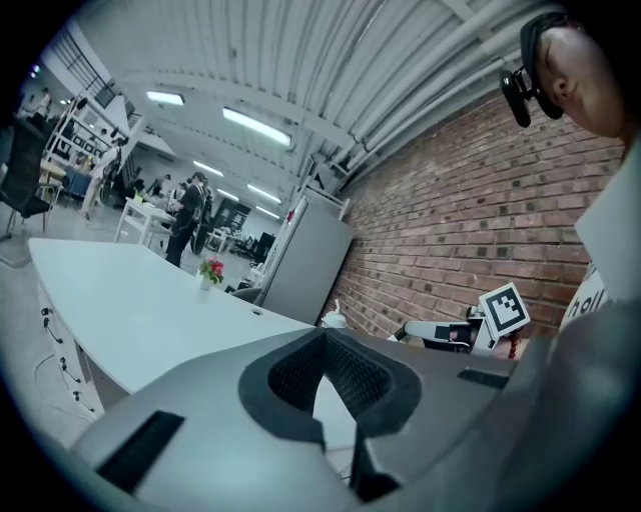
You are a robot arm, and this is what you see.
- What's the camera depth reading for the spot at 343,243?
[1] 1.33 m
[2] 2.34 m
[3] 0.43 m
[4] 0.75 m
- 1
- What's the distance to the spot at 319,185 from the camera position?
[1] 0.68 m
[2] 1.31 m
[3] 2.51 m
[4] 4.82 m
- 3
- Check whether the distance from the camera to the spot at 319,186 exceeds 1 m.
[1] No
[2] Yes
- 2
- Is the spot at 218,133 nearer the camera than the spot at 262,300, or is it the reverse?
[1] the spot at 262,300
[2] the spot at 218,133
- 1
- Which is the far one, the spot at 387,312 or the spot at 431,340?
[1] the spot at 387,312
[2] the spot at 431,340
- 1
